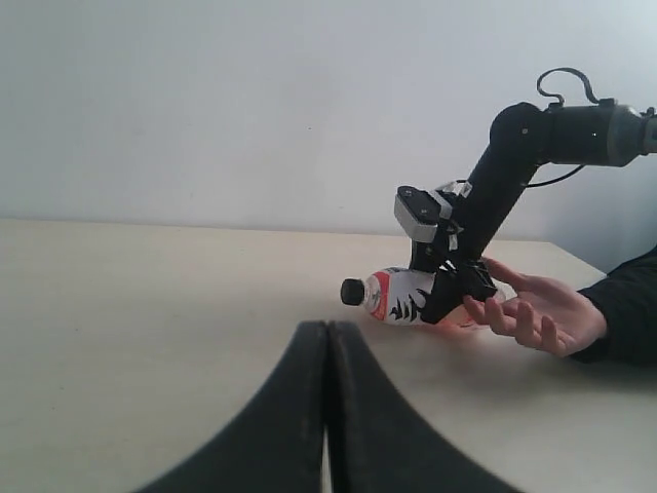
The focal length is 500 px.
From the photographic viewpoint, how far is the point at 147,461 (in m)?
0.35

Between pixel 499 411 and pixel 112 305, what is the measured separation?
395mm

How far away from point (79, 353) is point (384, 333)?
1.027 ft

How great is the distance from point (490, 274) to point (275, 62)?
0.38 meters

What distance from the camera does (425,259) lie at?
578mm

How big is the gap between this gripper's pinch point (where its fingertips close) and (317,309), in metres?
0.48

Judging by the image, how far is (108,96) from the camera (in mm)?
599

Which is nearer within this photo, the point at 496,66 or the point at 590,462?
the point at 590,462

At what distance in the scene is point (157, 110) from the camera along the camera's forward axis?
0.63 meters

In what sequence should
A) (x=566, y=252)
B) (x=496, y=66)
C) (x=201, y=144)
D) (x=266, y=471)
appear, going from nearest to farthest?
(x=266, y=471)
(x=201, y=144)
(x=496, y=66)
(x=566, y=252)

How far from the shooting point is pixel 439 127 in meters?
0.84

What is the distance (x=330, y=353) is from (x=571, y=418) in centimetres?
51.9

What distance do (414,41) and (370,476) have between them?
75.5 centimetres

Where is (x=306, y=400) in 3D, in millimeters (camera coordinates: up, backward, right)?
(-29, -82, -3)

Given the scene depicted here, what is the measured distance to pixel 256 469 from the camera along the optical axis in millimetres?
62

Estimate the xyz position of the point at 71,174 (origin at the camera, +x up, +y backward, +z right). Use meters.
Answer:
(0.060, -0.620, -0.310)

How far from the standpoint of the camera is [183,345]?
1.544 ft

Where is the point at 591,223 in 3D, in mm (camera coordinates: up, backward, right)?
(1, -1182, 615)

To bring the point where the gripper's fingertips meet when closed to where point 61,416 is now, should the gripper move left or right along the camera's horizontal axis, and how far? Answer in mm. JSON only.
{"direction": "left", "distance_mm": 192}

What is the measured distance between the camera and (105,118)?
0.61 metres

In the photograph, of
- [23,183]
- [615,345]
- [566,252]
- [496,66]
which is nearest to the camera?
[615,345]

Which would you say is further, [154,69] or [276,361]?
[154,69]

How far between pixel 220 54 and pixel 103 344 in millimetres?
372

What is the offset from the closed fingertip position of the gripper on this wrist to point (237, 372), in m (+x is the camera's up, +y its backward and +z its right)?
(-0.102, -0.335, -0.081)

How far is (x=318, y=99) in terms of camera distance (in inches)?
28.34

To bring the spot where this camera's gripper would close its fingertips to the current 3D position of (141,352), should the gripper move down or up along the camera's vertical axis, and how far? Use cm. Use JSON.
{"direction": "down", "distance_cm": 8.2}

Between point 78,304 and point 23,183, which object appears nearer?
point 78,304
